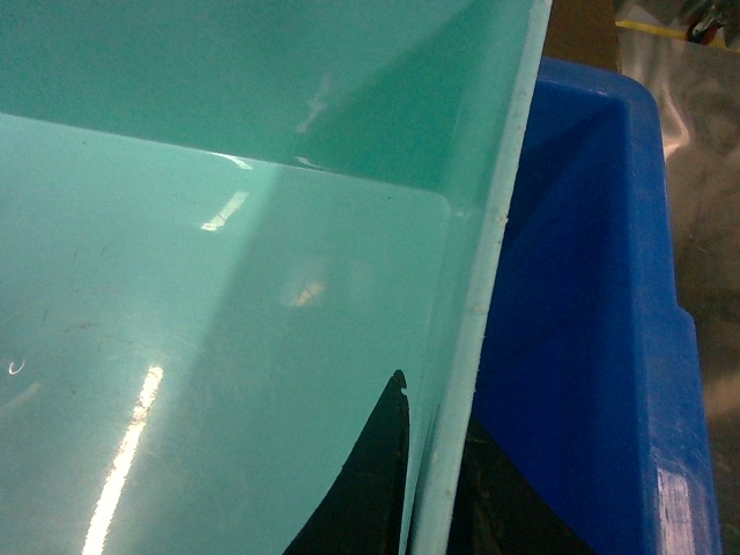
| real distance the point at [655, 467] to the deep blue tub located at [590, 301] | 7.1 cm |
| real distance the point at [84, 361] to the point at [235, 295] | 5.8 cm |
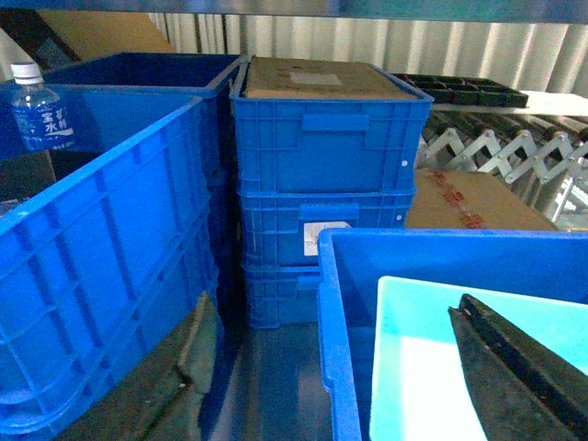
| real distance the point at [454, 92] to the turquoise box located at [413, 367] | 99.4 cm |
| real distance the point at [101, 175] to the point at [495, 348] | 33.2 cm |
